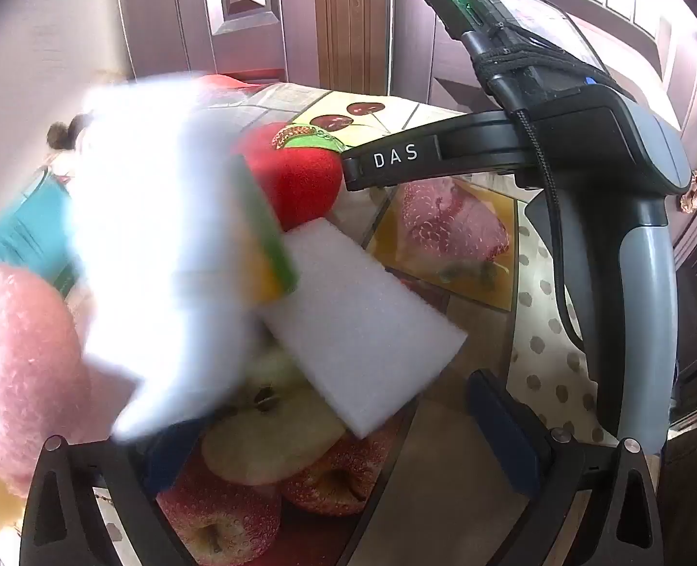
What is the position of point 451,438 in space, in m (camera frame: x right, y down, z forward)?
(0.040, 0.059, 0.098)

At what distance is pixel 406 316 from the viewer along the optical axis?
10.8 cm

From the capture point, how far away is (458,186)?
0.19 metres

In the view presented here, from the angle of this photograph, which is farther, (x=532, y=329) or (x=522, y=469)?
(x=532, y=329)

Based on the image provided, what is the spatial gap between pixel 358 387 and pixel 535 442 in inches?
2.36

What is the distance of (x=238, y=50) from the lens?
1.734 feet

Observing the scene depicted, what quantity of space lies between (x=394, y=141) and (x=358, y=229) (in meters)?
0.06

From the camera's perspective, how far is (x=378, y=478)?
90mm

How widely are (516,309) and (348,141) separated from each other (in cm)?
17.8

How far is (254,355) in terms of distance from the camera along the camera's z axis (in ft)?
0.38

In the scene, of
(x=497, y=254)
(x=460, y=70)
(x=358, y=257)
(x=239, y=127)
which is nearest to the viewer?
(x=358, y=257)

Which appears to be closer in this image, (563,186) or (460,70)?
(563,186)

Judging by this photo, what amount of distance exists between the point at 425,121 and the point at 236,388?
0.27 metres

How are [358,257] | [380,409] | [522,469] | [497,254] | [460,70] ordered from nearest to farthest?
[522,469]
[380,409]
[358,257]
[497,254]
[460,70]

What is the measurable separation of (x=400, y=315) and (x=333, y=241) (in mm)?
45

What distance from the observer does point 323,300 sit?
0.369ft

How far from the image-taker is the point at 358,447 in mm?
96

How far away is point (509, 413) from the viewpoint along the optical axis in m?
0.08

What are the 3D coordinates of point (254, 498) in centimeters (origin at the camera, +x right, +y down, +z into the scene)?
(-3.4, 7.7, 8.3)

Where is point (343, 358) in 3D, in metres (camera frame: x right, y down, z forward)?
(-0.002, 0.026, 0.101)

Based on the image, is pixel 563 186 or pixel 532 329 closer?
pixel 563 186

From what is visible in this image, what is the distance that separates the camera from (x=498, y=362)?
0.383 feet

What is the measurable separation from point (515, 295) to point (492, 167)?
0.08 m
